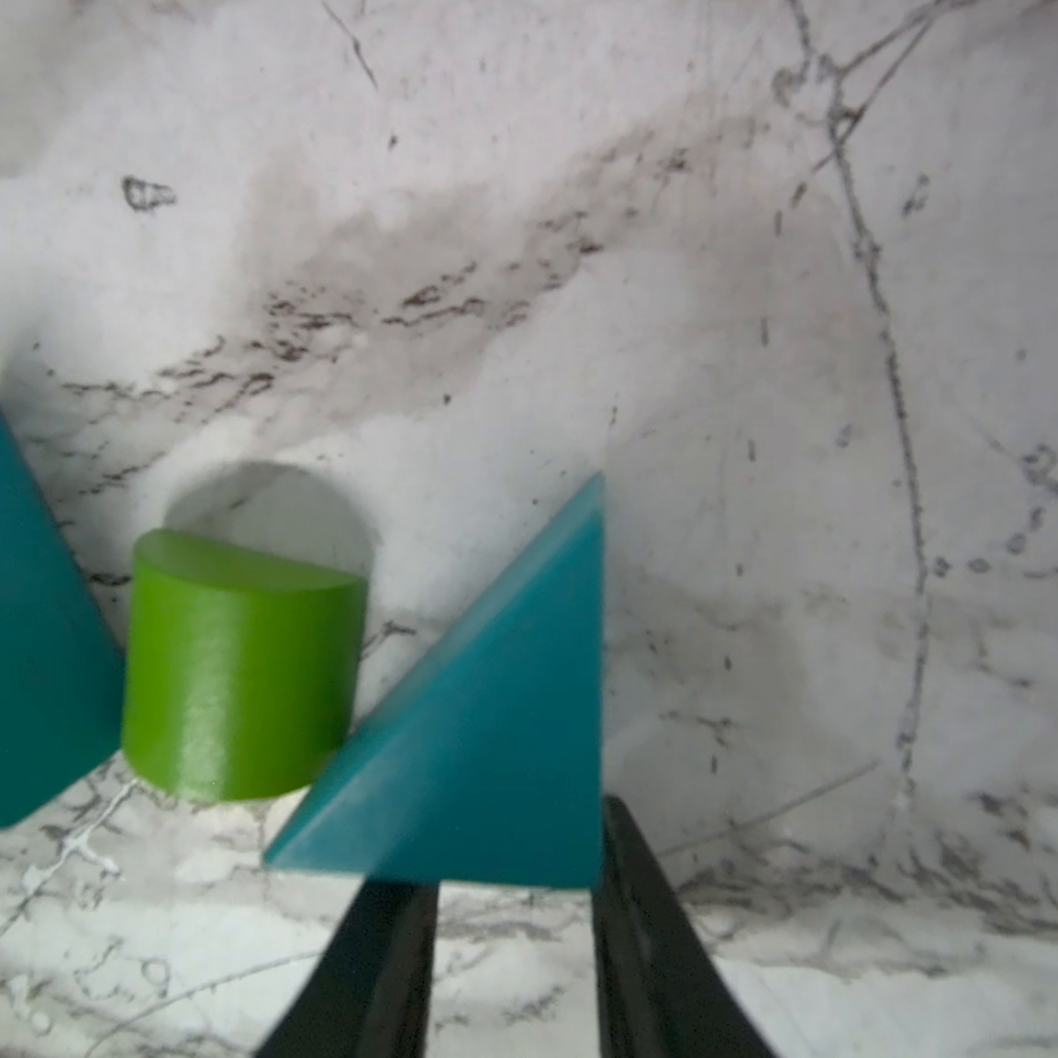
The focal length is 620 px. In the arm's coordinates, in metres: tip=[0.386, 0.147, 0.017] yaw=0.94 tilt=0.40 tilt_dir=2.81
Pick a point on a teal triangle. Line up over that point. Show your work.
Teal triangle: pixel (476, 757)
Spot straight below the gripper: (525, 828)
Offset right in the picture ≈ -0.002 m
Offset up in the picture ≈ 0.026 m
Picture right, in the arm's axes = (cos(yaw), sin(yaw)) = (cos(0.94), sin(0.94)) = (0.590, 0.808)
Picture up, in the arm's axes = (-sin(yaw), cos(yaw)) = (-0.808, 0.590)
Move = offset right × picture right + offset up × picture up = -0.002 × (0.590, 0.808) + 0.026 × (-0.808, 0.590) = (-0.022, 0.014) m
Target = tip + move = (0.386, 0.147) + (-0.022, 0.014) = (0.364, 0.161) m
Distance to move = √((-0.022)² + 0.014²) = 0.026 m
Lined up before moving (within 0.02 m)? 0.026 ≥ 0.02, so no
